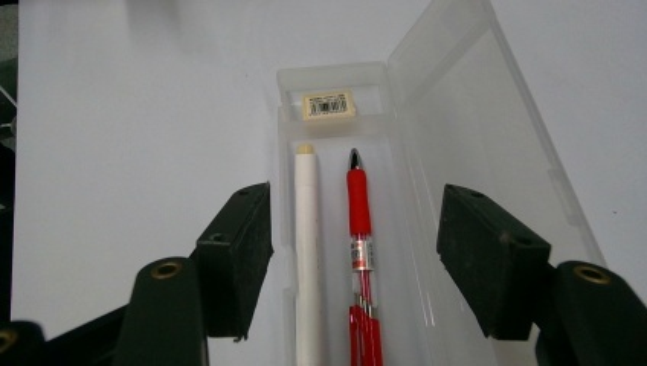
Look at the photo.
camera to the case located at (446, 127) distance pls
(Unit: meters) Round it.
Around 0.17 m.

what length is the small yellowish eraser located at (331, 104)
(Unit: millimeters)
Around 32 mm.

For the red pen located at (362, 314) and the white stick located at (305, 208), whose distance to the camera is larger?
The white stick.

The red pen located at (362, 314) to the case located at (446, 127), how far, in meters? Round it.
Around 0.10 m.

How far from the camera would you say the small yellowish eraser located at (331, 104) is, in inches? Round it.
Around 8 in.

